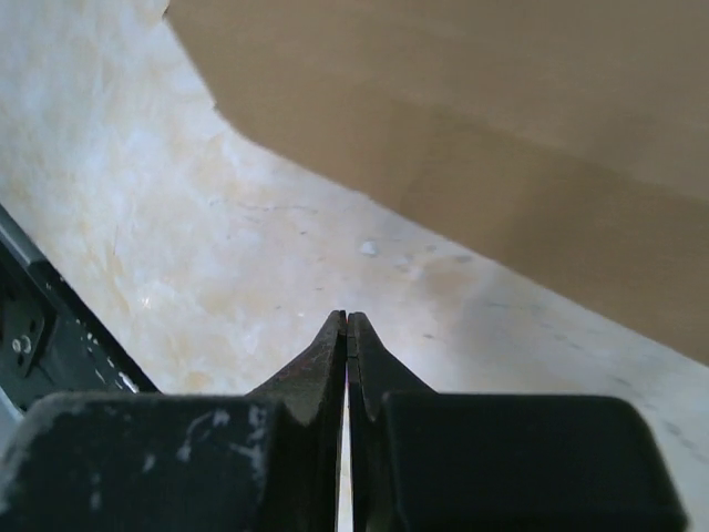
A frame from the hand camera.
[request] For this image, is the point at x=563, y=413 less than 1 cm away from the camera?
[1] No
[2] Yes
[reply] 1
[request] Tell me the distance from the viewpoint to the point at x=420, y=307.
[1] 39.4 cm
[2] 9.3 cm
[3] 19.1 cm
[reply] 3
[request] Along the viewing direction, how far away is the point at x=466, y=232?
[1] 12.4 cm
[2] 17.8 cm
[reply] 2
